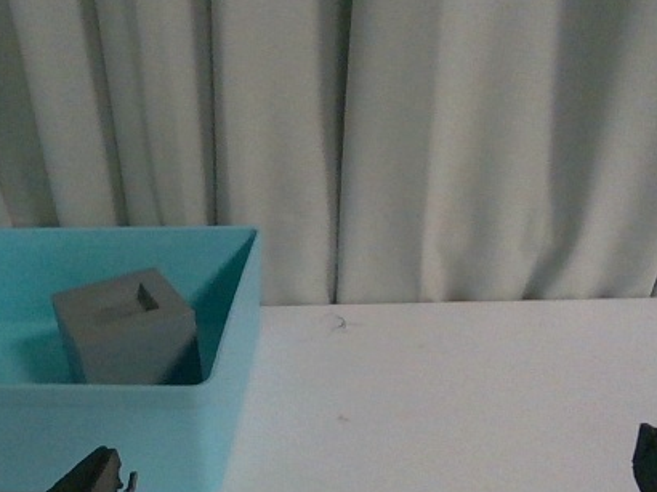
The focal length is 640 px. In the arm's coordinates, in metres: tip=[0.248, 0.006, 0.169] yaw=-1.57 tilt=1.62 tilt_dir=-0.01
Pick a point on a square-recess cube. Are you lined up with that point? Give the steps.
Square-recess cube: at (125, 330)
Spot straight below the gripper: below the image
Offset right in the image ≈ -0.142 m
Offset up in the image ≈ 0.332 m
Image right, in the arm's axes = (cos(yaw), sin(yaw)) = (cos(-1.57), sin(-1.57)) = (0.001, -1.000)
Image up, in the arm's axes = (-sin(yaw), cos(yaw)) = (1.000, 0.001)
Move = offset right × image right + offset up × image up = -0.142 × (0.001, -1.000) + 0.332 × (1.000, 0.001) = (0.332, 0.142) m
New position = tip + move = (0.248, 0.006) + (0.332, 0.142) = (0.580, 0.148) m
Length of the move = √(0.332² + 0.142²) = 0.361 m
Lined up (within 0.02 m)? 0.361 ≥ 0.02, so no
